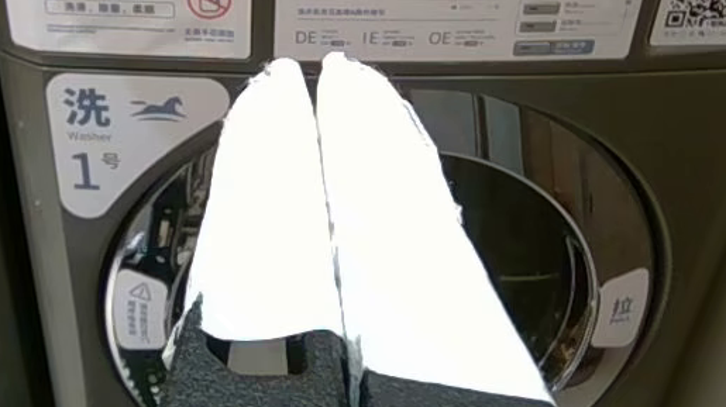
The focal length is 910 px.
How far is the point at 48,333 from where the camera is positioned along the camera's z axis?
92.2 centimetres

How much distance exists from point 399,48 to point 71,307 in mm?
413

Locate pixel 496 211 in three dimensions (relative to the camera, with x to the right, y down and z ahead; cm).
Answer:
(11.8, 0.6, 86.1)

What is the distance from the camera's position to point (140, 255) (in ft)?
2.729

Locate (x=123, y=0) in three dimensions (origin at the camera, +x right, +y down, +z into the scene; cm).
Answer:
(-18.0, -15.2, 66.7)

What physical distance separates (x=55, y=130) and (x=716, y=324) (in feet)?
2.388

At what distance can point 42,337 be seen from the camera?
98.9 cm

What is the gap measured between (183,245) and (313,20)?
0.254 metres

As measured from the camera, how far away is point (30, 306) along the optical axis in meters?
0.948

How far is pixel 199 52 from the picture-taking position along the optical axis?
2.295 ft

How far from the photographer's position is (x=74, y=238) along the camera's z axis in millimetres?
813

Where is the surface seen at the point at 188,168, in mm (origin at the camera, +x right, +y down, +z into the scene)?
(-149, -30, 771)

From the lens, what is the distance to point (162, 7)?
2.208 feet

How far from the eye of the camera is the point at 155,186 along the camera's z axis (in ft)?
2.570

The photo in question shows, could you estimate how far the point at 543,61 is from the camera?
744 mm
